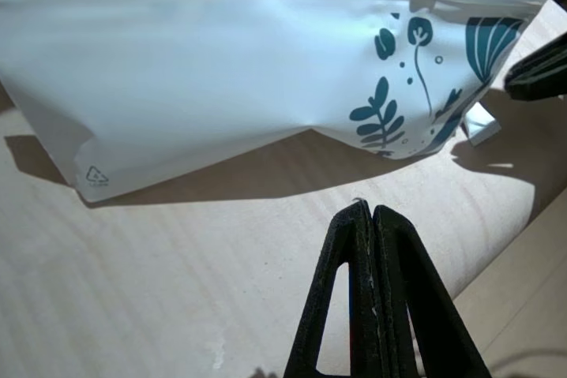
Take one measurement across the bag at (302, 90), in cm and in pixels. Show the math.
Physical size: about 21.6 cm
Edges: (1, 82), (481, 95)
Size in the image = sqrt((481 - 1)^2 + (95 - 82)^2) = 480 px
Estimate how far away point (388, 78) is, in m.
0.231
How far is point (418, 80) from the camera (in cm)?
24.2
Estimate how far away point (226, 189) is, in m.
0.258
